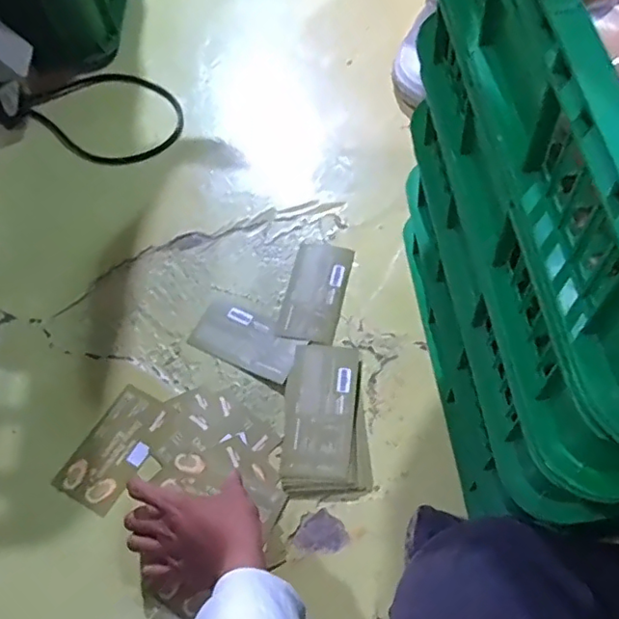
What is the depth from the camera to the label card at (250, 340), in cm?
66.3
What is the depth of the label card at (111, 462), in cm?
61.3
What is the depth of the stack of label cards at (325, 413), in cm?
60.9
